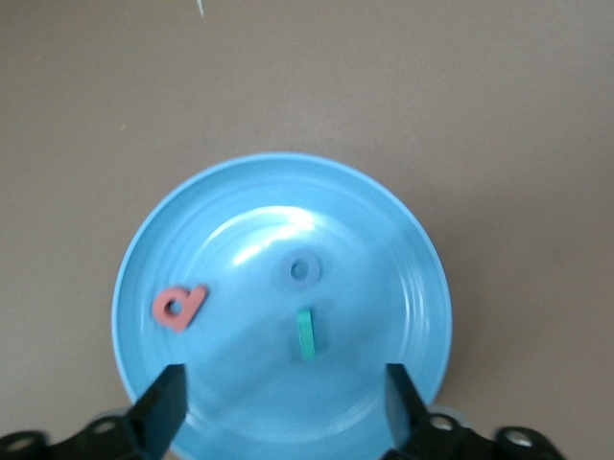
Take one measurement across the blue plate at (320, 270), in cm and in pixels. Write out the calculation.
Physical span ≈ 19.6 cm
Edges: (113, 306), (450, 306)
Span in the image = 450 − 113 = 337 px
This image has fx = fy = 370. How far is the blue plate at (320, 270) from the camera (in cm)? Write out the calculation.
Distance from the camera = focal length × physical span ÷ span in the image = 370 × 19.6 ÷ 337 = 21.5 cm
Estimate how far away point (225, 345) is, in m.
0.234
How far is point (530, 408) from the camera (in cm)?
23.8
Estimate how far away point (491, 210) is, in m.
0.236
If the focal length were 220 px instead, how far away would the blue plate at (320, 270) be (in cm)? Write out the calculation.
Distance from the camera = focal length × physical span ÷ span in the image = 220 × 19.6 ÷ 337 = 12.8 cm
